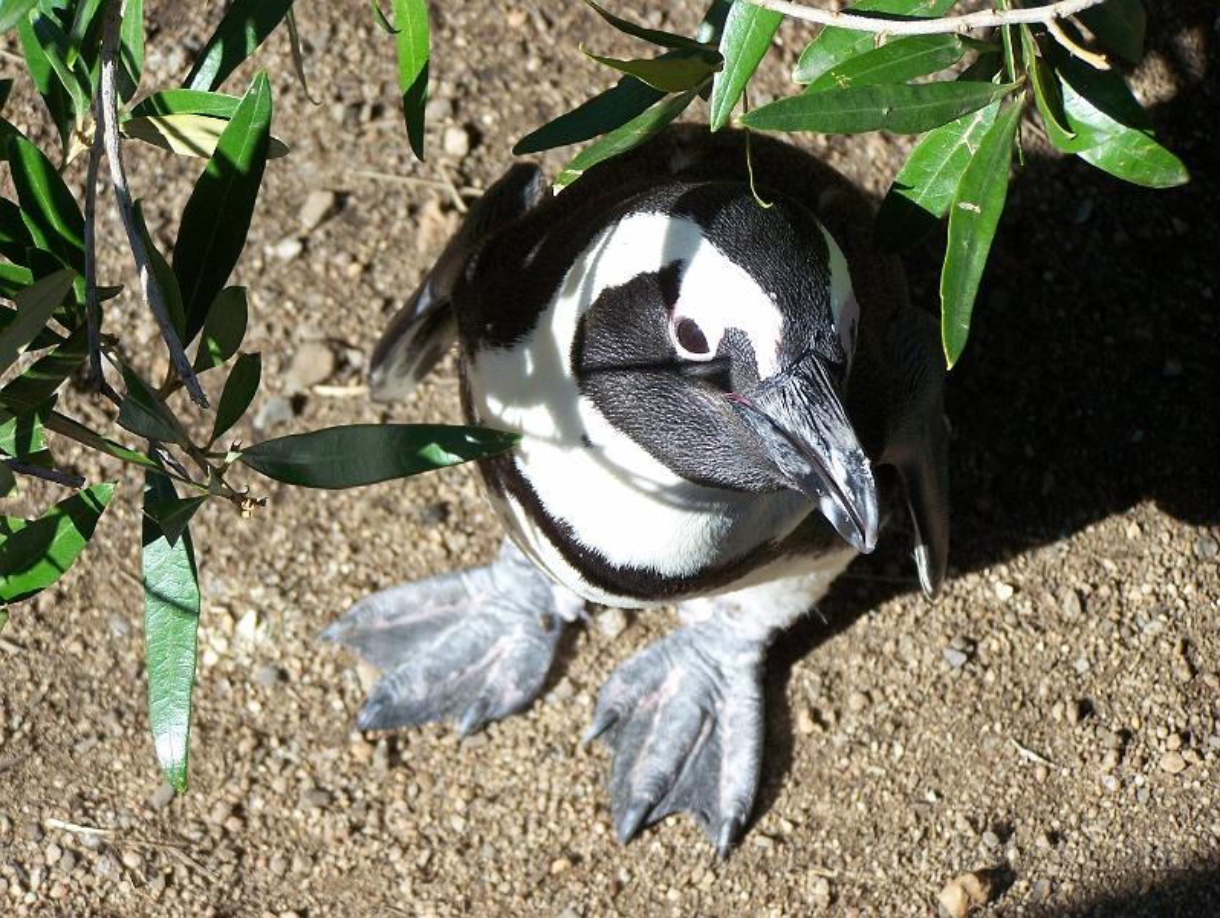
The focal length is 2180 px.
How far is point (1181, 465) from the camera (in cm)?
110.7
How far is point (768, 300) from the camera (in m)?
0.78
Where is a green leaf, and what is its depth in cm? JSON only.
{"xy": [170, 635], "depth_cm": 78.7}
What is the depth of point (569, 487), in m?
0.90
